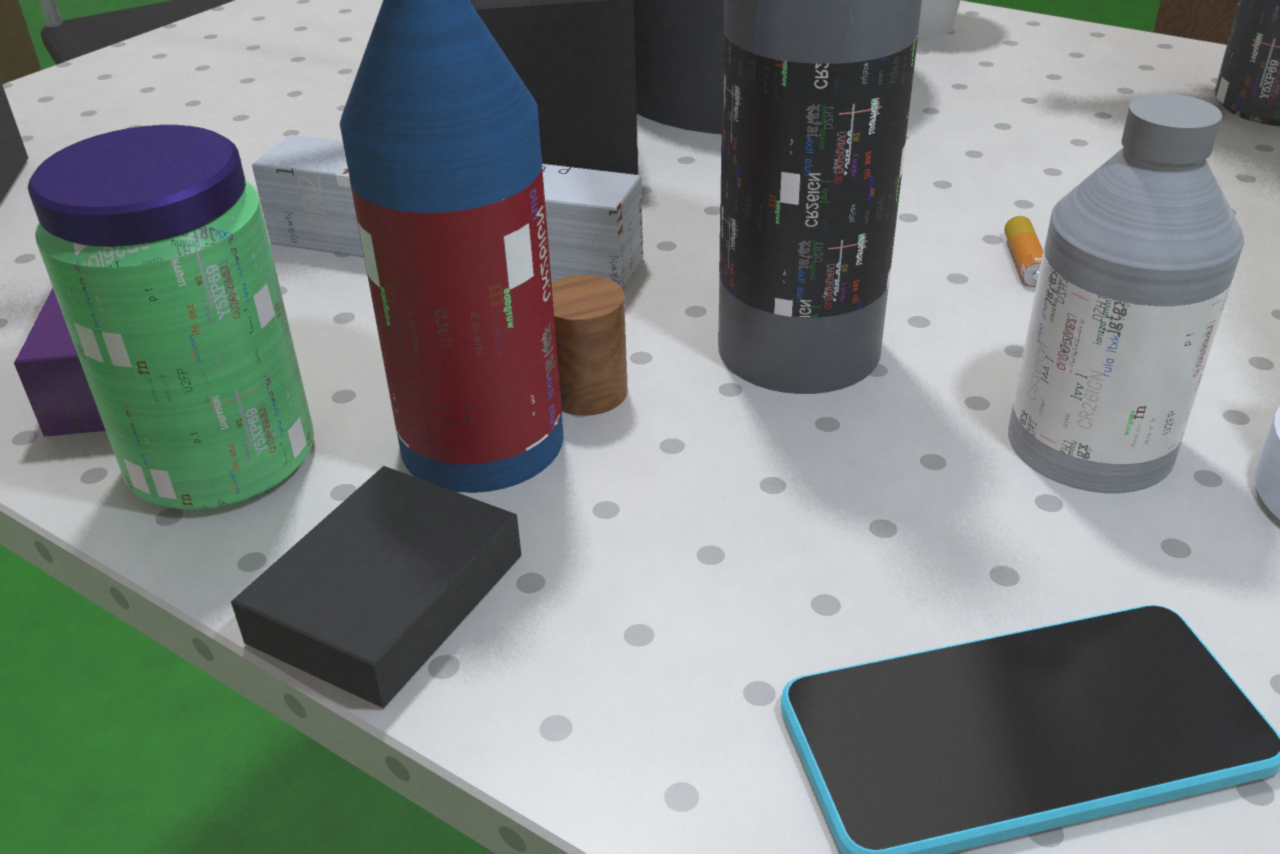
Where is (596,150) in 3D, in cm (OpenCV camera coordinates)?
(-2.5, -16.0, 69.5)

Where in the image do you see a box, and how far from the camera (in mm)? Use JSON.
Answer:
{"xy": [379, 583], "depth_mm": 413}

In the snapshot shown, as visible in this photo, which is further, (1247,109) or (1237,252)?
(1247,109)

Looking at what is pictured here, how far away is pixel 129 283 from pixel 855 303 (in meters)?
0.284

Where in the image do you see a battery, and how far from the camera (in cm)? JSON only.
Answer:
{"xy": [1024, 248], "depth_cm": 60.7}

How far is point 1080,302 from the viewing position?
0.437 meters

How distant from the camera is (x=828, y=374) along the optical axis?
0.529m

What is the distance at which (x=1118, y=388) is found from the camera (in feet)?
1.463

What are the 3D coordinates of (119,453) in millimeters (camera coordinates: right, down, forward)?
(-203, 10, 469)

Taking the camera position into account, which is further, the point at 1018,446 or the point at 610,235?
the point at 610,235

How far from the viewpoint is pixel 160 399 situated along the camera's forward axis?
44.0 cm

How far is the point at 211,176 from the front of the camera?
415 millimetres

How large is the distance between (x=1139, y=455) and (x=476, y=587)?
10.16 inches

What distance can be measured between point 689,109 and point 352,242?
241 mm

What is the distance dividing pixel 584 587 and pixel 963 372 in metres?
0.213

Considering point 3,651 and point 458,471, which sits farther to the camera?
point 3,651

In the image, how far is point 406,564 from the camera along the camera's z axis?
420 mm

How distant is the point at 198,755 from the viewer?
4.712ft

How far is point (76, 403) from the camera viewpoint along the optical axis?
514 mm
